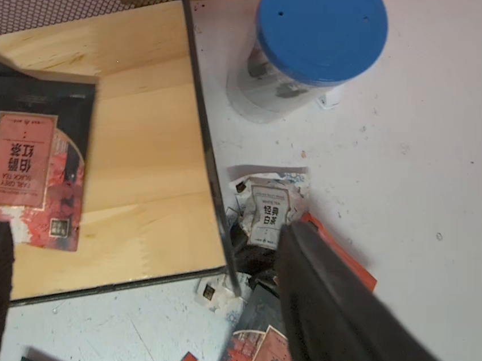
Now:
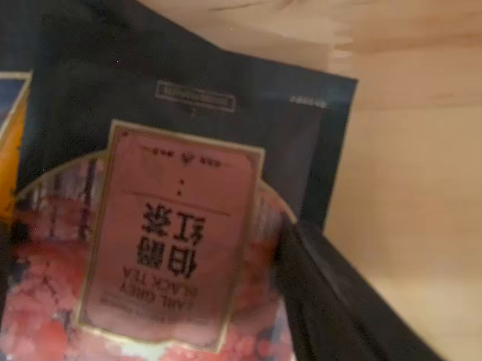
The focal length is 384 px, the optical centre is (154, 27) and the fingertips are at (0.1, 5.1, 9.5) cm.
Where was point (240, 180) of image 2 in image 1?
[47, 128]
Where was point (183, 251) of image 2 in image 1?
[25, 160]
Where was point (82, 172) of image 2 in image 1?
out of view
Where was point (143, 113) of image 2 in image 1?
[11, 106]
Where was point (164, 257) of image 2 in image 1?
[18, 164]
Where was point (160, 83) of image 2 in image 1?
[18, 95]
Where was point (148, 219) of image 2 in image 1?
[12, 150]
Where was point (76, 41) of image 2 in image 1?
out of view
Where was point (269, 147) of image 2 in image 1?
[59, 114]
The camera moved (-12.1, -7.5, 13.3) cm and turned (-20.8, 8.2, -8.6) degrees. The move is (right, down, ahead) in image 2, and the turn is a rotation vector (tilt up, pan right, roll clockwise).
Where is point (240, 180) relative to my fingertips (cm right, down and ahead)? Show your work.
In image 1: (47, 128)
Lens distortion: small
Without the rotation = (47, 128) rotated by (20.8, -8.2, 8.6) degrees = (-16, -34)
Disparity in x = -16 − 240 = -256 px
Pixels from centre = -16 − 154 = -170 px
Depth = (focal length × move right − pixels from centre × move ahead) ÷ disparity = (384 × (-12.1) − (-170) × 13.3) ÷ (-256) = (-4646.4 − (-2261)) ÷ (-256) = -2385.4 ÷ (-256) = 9.3 cm
Right of the camera ≈ 2.1 cm
Down from the camera ≈ 3.5 cm
Offset = (right, down, depth) − fingertips = (2.1, 3.5, 9.3) − (0.1, 5.1, 9.5) = (2.0, -1.6, -0.2) cm
Between the fingers? maybe
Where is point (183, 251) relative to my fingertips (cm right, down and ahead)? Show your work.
In image 1: (25, 160)
Lens distortion: small
Without the rotation = (25, 160) rotated by (20.8, -8.2, 8.6) degrees = (-41, -5)
Disparity in y = -5 − 251 = -256 px
Pixels from centre = -5 − 27 = -32 px
Depth = (focal length × move down − pixels from centre × move ahead) ÷ disparity = (384 × (-7.5) − (-32) × 13.3) ÷ (-256) = (-2880 − (-425.6)) ÷ (-256) = -2454.4 ÷ (-256) = 9.6 cm
Right of the camera ≈ 0.7 cm
Down from the camera ≈ 5.2 cm
Offset = (right, down, depth) − fingertips = (0.7, 5.2, 9.6) − (0.1, 5.1, 9.5) = (0.6, 0.1, 0.1) cm
Between the fingers? yes
